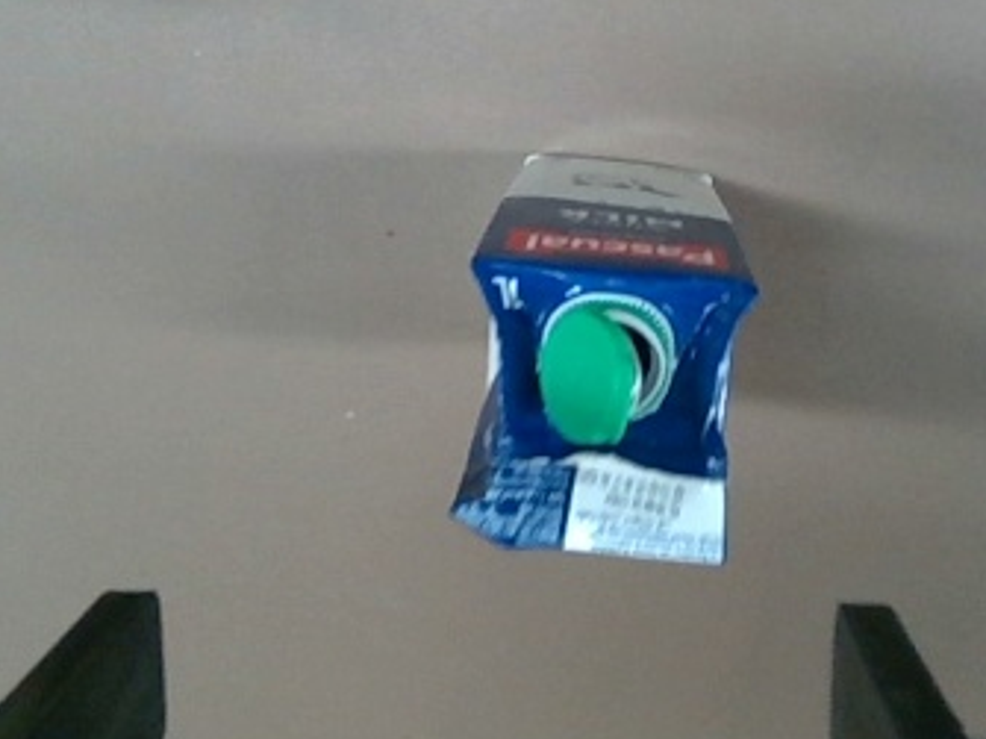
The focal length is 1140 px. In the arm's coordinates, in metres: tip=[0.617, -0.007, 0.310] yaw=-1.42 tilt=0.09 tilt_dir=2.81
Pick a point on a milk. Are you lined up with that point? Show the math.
Milk: pixel (607, 381)
Going straight down, the gripper lands at: (546, 418)
Gap right in the image ~ 0.015 m
Gap up in the image ~ 0.010 m
Image right, in the arm's axes = (cos(yaw), sin(yaw)) = (cos(-1.42), sin(-1.42)) = (0.150, -0.989)
Image up, in the arm's axes = (-sin(yaw), cos(yaw)) = (0.989, 0.150)
Move = gap right * image right + gap up * image up = 0.015 * (0.150, -0.989) + 0.010 * (0.989, 0.150) = (0.012, -0.013) m
Target = tip + move = (0.617, -0.007) + (0.012, -0.013) = (0.629, -0.020) m
Length of the move = sqrt(0.012**2 + (-0.013)**2) = 0.018 m
Lined up (within 0.02 m)? 0.018 < 0.02, so yes
